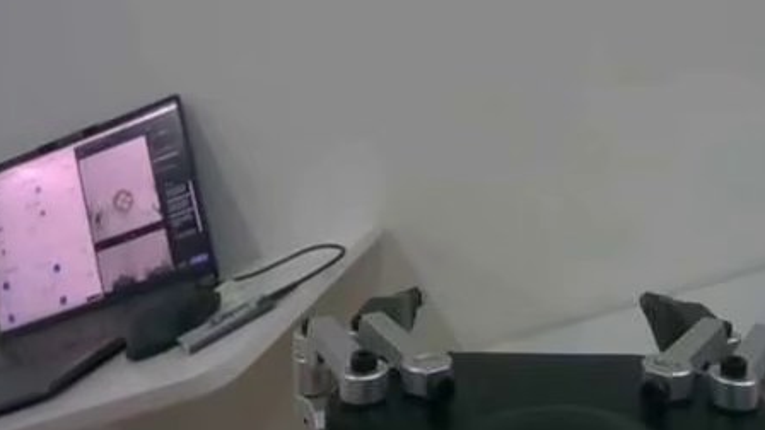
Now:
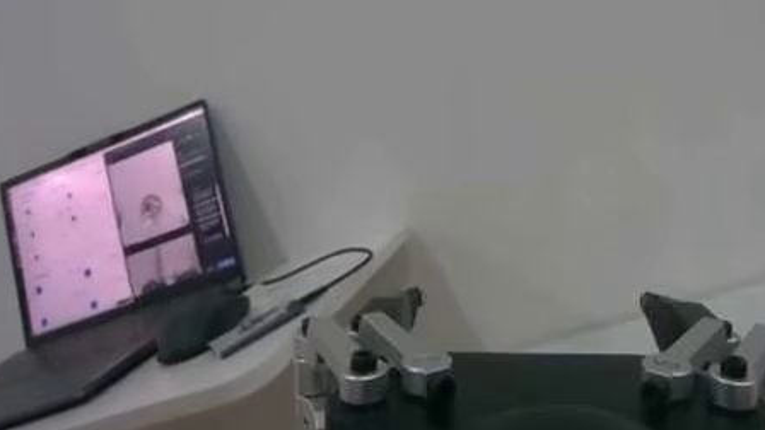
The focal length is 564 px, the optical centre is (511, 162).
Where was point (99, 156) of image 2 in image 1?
[70, 150]
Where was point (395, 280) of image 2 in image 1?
[368, 276]
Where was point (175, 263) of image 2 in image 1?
[146, 259]
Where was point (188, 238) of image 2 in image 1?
[160, 233]
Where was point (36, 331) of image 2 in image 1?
[3, 327]
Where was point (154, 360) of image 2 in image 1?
[122, 356]
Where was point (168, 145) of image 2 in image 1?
[140, 140]
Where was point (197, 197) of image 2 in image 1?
[169, 192]
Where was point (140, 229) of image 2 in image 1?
[112, 224]
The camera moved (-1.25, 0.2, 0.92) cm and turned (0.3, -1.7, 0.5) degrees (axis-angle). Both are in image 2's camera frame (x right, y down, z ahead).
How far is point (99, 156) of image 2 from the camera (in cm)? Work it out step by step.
Match in image 1: (70, 150)
Lens distortion: small
With the camera's turn undone = (70, 150) rotated by (-0.3, 1.7, -0.5) degrees = (96, 157)
Parallax in x = 96 − 99 = -3 px, too small to triangulate
Estimated depth ≈ 79.7 cm
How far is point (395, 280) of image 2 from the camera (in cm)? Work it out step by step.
Match in image 1: (368, 276)
Lens distortion: small
With the camera's turn undone = (368, 276) rotated by (-0.3, 1.7, -0.5) degrees = (387, 279)
Parallax in x = 387 − 395 = -8 px, too small to triangulate
Estimated depth ≈ 75.6 cm
